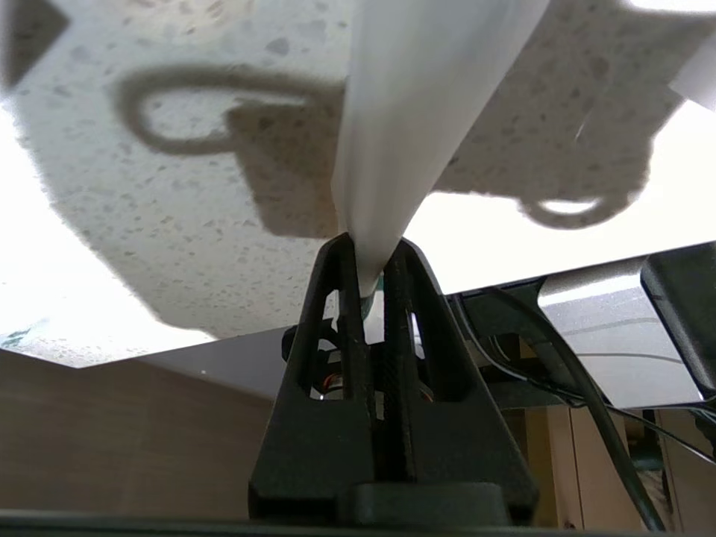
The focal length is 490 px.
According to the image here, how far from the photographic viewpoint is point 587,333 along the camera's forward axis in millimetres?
279

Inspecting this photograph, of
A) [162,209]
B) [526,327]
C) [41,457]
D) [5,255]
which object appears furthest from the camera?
[41,457]

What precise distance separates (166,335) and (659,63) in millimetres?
244

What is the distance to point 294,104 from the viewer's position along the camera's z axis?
103 millimetres

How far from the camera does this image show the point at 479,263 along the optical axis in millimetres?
163

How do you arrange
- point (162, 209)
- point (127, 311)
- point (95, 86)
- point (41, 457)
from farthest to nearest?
point (41, 457), point (127, 311), point (162, 209), point (95, 86)

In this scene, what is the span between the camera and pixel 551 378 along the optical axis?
1.124 feet

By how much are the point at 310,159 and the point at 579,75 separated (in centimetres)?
6.0

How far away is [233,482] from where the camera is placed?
1544 mm

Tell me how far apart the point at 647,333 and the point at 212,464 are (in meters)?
1.502

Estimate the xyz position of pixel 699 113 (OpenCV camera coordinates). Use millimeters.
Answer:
(68, -31, 100)

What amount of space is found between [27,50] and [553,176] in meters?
0.118

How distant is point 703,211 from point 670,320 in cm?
16.6

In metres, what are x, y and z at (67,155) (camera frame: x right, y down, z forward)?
(-0.076, -0.029, 0.122)

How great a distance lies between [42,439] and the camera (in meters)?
1.178

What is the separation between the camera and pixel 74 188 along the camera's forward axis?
0.136 metres

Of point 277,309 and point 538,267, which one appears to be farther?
point 277,309

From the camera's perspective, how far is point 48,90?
102 mm

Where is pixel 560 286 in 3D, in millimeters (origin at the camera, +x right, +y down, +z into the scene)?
(106, 9, 261)

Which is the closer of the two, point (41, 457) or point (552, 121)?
point (552, 121)

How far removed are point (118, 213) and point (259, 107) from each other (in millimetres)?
70

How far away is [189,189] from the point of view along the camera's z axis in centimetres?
13.4

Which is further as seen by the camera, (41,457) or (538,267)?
(41,457)
